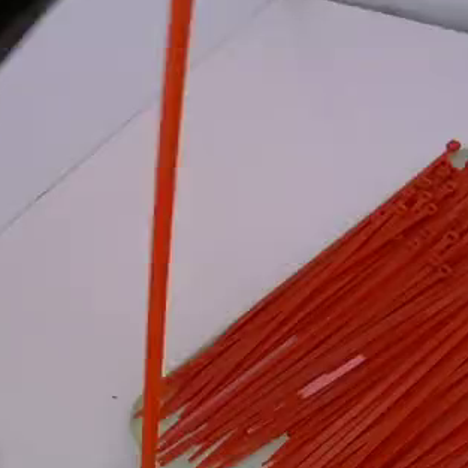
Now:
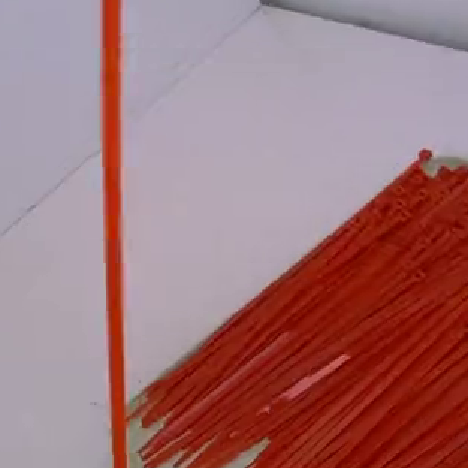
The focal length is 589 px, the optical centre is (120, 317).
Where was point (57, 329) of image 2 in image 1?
[69, 318]
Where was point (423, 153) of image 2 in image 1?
[452, 144]
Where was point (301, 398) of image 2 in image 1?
[321, 394]
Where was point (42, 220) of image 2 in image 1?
[54, 207]
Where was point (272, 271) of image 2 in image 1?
[292, 263]
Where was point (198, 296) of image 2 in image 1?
[214, 288]
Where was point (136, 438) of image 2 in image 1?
hidden
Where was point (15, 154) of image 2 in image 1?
[28, 139]
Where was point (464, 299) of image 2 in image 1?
out of view
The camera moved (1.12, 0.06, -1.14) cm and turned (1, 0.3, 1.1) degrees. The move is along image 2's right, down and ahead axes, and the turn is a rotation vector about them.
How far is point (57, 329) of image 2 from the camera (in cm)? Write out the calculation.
In image 1: (69, 318)
Lens distortion: small
Without the rotation = (69, 318) rotated by (-1, -0.3, -1.1) degrees = (66, 329)
Disparity in x = 66 - 57 = 9 px, too small to triangulate
Depth ≈ 65.5 cm
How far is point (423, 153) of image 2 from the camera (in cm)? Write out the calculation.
In image 1: (452, 144)
Lens distortion: too large to triangulate
Depth ≈ 50.3 cm
